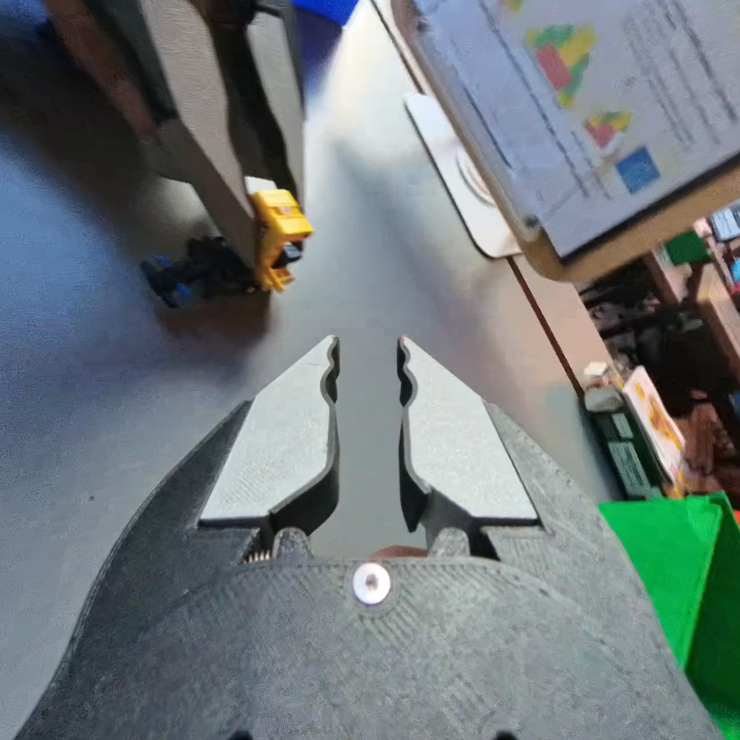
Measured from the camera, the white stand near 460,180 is 38.5 cm away.
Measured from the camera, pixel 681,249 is 133.5 cm away.
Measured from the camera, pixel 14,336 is 12.8 cm away.
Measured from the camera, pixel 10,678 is 10.4 cm away.
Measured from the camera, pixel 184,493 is 6.8 cm away.
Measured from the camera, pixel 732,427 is 139.5 cm away.
